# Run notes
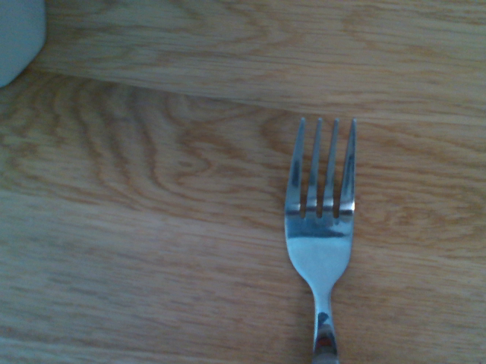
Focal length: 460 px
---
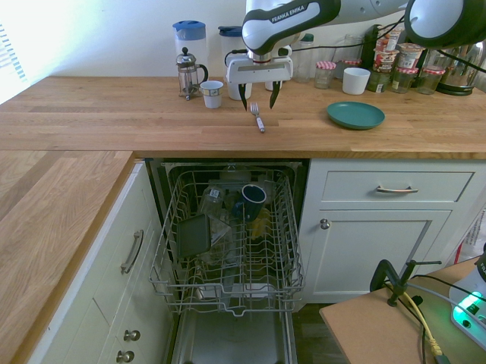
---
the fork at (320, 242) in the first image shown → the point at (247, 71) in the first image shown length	77 mm
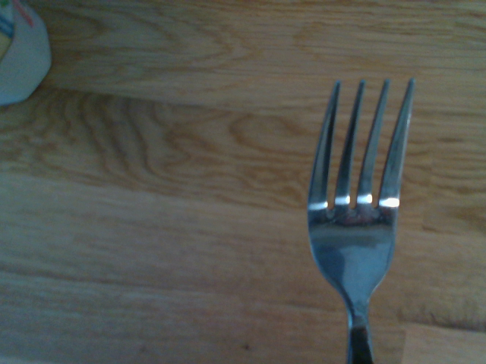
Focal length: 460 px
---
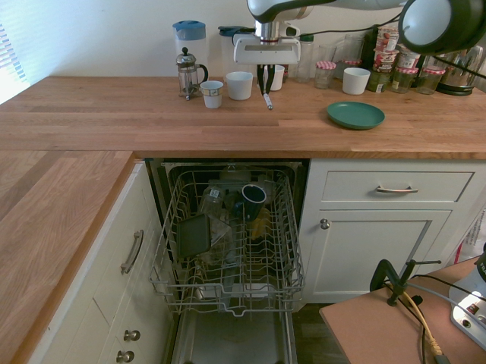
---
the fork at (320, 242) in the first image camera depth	178 mm
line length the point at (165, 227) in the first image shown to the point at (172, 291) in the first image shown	26 mm
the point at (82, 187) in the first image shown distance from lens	186 mm
